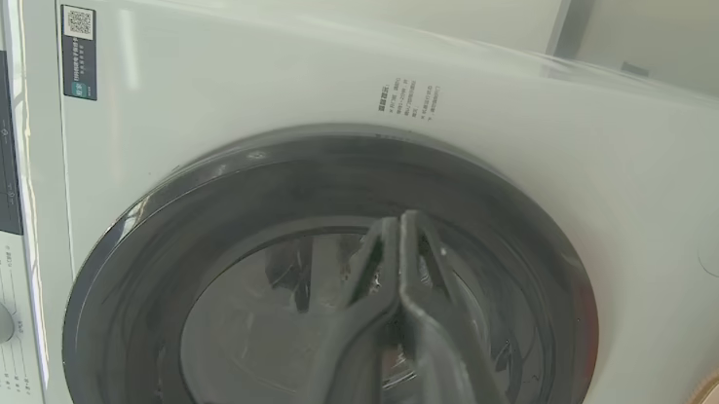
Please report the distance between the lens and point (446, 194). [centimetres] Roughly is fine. 34 centimetres.
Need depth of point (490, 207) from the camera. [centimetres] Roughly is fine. 34 centimetres.
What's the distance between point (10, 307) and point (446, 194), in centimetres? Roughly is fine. 35 centimetres.
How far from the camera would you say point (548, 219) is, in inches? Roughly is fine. 14 inches.
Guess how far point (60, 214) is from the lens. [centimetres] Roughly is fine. 36 centimetres.
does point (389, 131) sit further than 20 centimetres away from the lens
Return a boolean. True
